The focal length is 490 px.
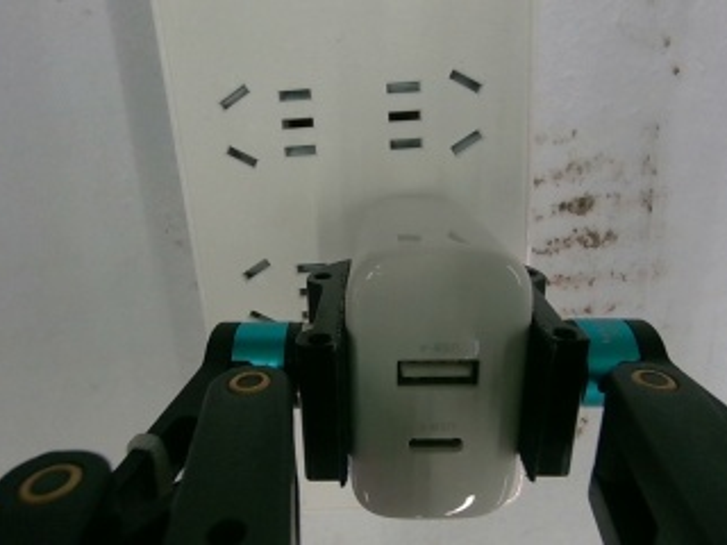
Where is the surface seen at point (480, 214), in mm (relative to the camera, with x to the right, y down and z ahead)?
(29, -14, 121)

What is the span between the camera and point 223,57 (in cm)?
11.5

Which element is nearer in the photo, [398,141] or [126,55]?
[398,141]

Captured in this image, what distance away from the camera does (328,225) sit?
0.405 feet

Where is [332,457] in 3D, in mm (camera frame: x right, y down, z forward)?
(-5, 31, 82)

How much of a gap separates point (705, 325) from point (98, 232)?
19.5 cm

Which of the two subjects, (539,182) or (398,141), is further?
(539,182)

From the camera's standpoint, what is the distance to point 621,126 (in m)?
0.140

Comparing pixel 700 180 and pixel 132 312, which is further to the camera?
pixel 132 312

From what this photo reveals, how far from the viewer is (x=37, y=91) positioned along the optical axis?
0.146 meters

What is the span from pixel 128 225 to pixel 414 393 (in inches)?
4.52

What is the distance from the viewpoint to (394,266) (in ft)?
0.258

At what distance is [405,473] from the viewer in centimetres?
8.9

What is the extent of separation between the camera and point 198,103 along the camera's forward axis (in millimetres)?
118

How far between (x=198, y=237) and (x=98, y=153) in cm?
5.3

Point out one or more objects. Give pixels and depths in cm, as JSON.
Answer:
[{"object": "white USB charger", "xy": [437, 384], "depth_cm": 8.4}]

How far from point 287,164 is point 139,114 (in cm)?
5.8

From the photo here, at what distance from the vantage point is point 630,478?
0.217 ft
